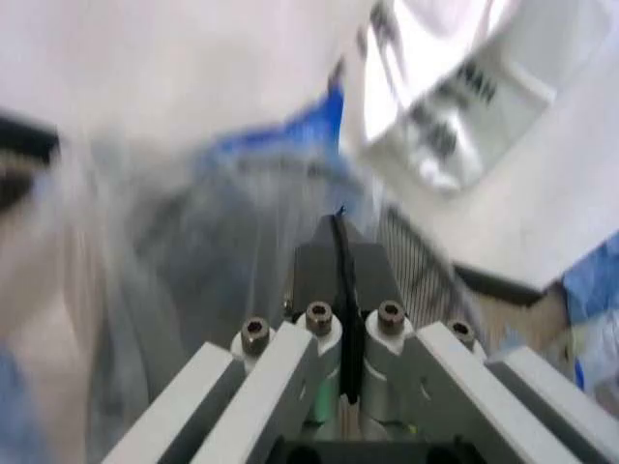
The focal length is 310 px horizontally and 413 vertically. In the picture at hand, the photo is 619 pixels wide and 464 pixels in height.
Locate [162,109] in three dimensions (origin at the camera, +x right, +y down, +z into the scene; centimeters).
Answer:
(-19.0, -12.0, 40.9)

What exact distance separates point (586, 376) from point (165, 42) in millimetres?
898

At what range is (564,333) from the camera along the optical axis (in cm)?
70.1

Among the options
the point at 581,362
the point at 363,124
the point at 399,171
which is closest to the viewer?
the point at 363,124

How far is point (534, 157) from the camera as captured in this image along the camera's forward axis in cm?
48.3

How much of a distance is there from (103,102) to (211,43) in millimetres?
160

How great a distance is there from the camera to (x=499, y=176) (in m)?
0.503

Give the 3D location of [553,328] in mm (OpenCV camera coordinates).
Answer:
(584, 171, 747)

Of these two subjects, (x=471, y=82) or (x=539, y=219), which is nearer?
(x=471, y=82)

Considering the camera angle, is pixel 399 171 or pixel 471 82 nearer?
pixel 471 82

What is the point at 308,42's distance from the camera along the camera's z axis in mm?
367

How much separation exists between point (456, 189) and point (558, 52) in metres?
0.161

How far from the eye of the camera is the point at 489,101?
0.390m

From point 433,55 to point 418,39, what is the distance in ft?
0.066

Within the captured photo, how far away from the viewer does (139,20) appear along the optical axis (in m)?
0.345

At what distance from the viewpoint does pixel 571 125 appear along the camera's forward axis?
453mm

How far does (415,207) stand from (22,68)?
0.559m

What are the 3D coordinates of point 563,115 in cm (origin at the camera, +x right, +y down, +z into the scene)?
(35.9, -12.4, 44.2)

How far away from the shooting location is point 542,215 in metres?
0.563

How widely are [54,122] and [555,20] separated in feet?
1.985

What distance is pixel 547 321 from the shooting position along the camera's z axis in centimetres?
75.3

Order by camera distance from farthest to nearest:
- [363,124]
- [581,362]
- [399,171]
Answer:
[581,362] > [399,171] > [363,124]

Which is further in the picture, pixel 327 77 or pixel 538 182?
pixel 538 182
